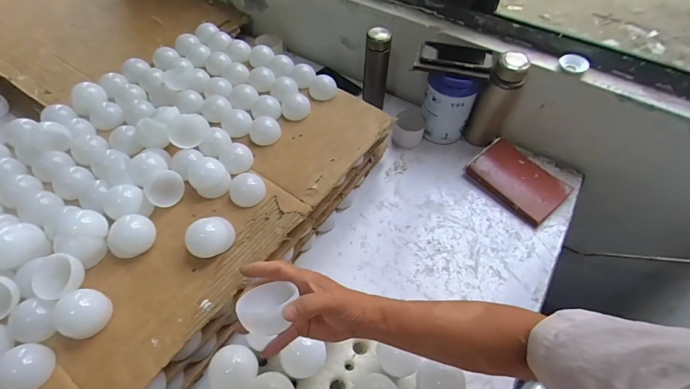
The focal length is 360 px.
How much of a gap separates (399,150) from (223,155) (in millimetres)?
456

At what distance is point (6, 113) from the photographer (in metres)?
0.99

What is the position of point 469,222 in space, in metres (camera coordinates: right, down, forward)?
(0.285, 0.063, 0.819)

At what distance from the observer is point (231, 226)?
616 mm

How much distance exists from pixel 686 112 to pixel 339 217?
2.442ft

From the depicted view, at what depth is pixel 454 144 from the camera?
94.9cm

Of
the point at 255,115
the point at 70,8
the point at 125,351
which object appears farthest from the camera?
the point at 70,8

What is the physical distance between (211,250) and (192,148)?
0.761ft

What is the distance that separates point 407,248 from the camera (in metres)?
0.78

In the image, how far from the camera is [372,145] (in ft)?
2.53

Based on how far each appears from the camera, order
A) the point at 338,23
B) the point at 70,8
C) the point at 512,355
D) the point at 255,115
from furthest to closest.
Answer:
the point at 70,8, the point at 338,23, the point at 255,115, the point at 512,355

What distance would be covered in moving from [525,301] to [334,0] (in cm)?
90.5

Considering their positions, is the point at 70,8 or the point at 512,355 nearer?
the point at 512,355

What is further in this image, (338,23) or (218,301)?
(338,23)

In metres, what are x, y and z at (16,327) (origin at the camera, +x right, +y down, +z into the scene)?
(-0.467, 0.189, 0.508)

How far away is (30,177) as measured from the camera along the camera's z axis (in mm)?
673

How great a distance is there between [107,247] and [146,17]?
885 mm

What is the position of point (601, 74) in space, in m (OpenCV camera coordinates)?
(0.545, -0.255, 0.759)

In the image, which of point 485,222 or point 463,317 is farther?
point 485,222

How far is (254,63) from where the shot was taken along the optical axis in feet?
2.98

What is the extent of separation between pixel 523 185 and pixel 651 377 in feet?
2.12

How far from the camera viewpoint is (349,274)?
743mm

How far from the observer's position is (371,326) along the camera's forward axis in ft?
1.34
